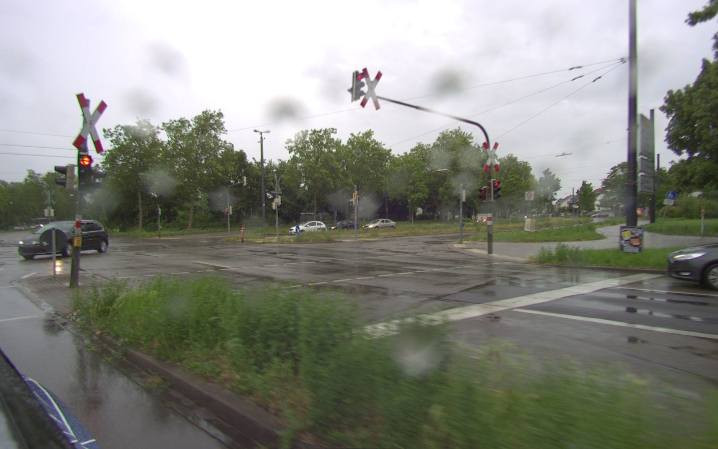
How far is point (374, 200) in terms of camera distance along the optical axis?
69.8 m

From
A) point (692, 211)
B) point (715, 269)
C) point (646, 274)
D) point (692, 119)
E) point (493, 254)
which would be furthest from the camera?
point (692, 211)

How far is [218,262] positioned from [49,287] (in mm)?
5347

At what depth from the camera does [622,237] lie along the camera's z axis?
43.1 ft

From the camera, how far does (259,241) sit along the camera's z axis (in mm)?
26407

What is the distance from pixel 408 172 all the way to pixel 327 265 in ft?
167

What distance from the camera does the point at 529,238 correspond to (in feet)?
71.2

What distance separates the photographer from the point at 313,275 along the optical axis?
10.2m

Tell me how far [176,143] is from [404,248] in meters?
35.8

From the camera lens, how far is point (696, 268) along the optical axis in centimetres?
796

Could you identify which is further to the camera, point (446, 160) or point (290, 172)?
point (446, 160)

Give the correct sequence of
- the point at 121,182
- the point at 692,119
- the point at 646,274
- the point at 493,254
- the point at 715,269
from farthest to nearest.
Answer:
the point at 121,182 → the point at 692,119 → the point at 493,254 → the point at 646,274 → the point at 715,269

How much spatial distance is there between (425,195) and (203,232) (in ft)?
86.0

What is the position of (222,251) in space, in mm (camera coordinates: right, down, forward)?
(-6558, 1365, 18646)

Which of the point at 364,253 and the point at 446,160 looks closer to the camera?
the point at 364,253

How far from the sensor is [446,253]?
631 inches

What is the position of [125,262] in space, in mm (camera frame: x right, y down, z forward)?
(-8467, 1409, 13870)

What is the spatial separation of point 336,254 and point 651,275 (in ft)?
34.9

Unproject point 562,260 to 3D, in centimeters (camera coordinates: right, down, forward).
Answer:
(693, 122, 1237)

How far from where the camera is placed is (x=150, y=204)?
179ft

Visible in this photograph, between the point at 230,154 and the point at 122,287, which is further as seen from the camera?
the point at 230,154

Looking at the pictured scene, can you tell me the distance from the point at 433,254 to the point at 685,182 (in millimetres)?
22615

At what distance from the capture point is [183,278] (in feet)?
32.8
